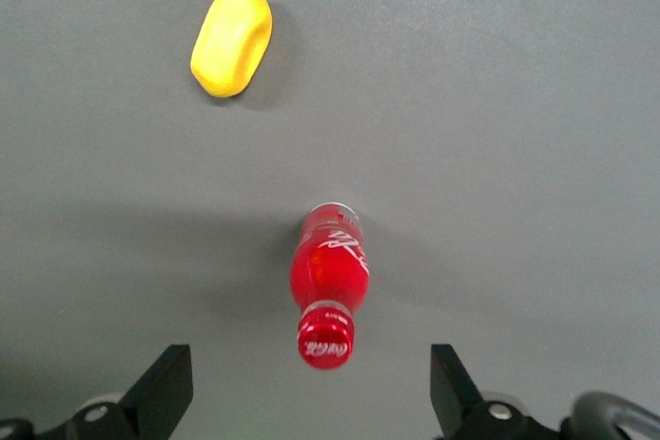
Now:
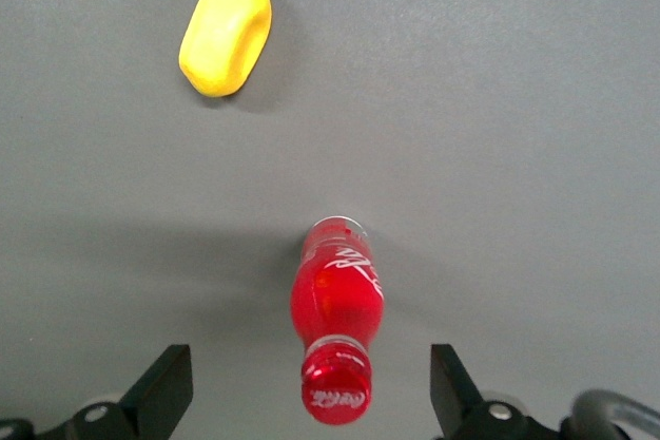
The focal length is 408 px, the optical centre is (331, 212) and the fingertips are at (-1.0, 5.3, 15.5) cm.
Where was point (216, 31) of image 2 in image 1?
[223, 40]
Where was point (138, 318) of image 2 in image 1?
[149, 295]
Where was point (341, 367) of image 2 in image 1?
[329, 324]
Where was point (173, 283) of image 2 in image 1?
[182, 263]
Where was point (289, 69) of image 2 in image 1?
[288, 71]
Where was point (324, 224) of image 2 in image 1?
[320, 209]
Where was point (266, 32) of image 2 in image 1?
[267, 38]
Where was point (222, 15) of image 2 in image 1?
[229, 26]
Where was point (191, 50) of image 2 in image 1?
[201, 57]
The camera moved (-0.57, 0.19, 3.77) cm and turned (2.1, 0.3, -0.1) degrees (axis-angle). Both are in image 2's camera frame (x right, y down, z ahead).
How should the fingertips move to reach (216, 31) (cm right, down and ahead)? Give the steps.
Same point in image 1: (223, 40)
Lens distortion: small
With the camera's turn undone = (223, 40) rotated by (-2.1, -0.3, 0.1) degrees = (223, 57)
Parallax in y = 57 - 31 = 26 px
Pixels from centre = 57 - 212 = -155 px
Depth = (focal length * move down - pixels from centre * move ahead) / parallax = (408 * 0.19 - (-155) * 3.77) / 26 = (77.52 - (-584.35)) / 26 = 661.87 / 26 = 25.5 cm
Right of the camera ~ -7.3 cm
Down from the camera ~ -11.5 cm
From the fingertips = (right, down, depth) - fingertips = (-7.3, -11.5, 25.5) - (-1.0, 5.3, 15.5) = (-6.3, -16.8, 10.0) cm
Would closing now pinch that exact spot? no
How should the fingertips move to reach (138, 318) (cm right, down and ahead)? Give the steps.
Same point in image 1: (149, 295)
Lens distortion: small
With the camera's turn undone = (149, 295) rotated by (-2.1, -0.3, 0.1) degrees = (145, 311)
Parallax in x = 145 - 138 = 7 px, too small to triangulate
Depth by eye ~ 33.7 cm
Right of the camera ~ -16.1 cm
Down from the camera ~ 8.8 cm
From the fingertips = (right, down, depth) - fingertips = (-16.1, 8.8, 33.7) - (-1.0, 5.3, 15.5) = (-15.1, 3.5, 18.2) cm
Would closing now pinch that exact spot? no
